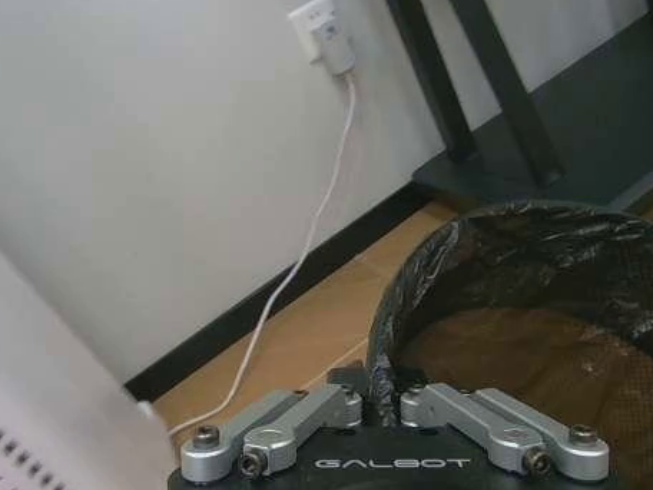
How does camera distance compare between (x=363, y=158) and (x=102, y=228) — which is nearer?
(x=102, y=228)

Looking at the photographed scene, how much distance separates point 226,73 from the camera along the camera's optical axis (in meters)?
0.899

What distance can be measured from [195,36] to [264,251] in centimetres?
37.0

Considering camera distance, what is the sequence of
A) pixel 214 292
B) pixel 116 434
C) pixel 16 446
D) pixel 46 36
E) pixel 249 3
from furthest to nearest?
pixel 214 292 → pixel 249 3 → pixel 46 36 → pixel 116 434 → pixel 16 446

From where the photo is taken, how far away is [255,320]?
102.3 centimetres

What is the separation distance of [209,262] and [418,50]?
1.614 feet

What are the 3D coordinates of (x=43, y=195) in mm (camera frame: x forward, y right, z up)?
(841, -416, 73)

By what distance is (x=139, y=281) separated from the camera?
0.934 meters

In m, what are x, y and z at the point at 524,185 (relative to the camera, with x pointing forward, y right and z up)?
(0.834, 0.296, 0.089)

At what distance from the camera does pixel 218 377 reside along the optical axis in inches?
37.53

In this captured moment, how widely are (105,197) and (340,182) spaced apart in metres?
0.399

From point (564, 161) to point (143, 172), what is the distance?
2.119 feet

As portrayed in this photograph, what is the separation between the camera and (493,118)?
3.568 feet

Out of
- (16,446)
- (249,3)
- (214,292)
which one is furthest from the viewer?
(214,292)

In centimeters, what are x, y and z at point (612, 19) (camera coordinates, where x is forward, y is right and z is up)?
(118.8, 61.5, 48.6)

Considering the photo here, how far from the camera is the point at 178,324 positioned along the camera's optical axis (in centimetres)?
98.1

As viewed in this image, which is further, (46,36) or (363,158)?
(363,158)

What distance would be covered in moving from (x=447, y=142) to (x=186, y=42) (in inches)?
18.00

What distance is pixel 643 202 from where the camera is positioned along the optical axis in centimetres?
70.2

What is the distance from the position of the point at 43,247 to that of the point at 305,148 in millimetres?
444

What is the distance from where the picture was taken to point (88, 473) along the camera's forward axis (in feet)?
1.573

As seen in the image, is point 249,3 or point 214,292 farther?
point 214,292

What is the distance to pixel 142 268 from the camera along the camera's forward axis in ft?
3.051
